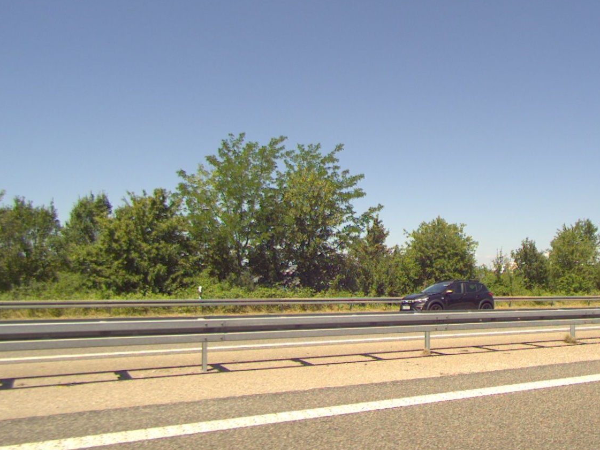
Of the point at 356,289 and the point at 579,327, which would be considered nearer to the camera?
the point at 579,327

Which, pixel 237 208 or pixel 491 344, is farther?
pixel 237 208

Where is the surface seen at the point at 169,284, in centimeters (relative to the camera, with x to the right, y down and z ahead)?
(-688, 309, 2934)

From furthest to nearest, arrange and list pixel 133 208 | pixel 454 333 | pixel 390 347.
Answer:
pixel 133 208 → pixel 454 333 → pixel 390 347

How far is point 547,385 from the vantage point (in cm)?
630

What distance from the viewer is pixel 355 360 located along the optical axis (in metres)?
8.19

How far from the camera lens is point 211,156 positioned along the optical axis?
3053 cm

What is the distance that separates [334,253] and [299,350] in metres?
30.3

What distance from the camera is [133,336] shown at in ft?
23.3

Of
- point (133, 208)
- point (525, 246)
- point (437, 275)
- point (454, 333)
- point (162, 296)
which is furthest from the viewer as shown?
point (525, 246)

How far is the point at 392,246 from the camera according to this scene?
40.7 m

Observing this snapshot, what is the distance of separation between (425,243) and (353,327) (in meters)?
29.4

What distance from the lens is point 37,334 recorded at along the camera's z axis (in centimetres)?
673

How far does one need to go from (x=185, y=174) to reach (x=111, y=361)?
23279 millimetres

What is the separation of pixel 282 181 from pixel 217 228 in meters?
6.52

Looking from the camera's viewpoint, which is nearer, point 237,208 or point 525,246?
point 237,208

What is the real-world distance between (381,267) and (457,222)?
9.19 metres

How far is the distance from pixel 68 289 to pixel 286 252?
12.0 m

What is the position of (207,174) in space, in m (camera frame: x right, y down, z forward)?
(-5.05, -2.70, 30.73)

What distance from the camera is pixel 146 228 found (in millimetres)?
31058

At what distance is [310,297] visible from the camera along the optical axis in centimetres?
2793

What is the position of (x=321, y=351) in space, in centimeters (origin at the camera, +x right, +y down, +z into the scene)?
(39, 214, 920)

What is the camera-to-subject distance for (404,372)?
7.17 meters
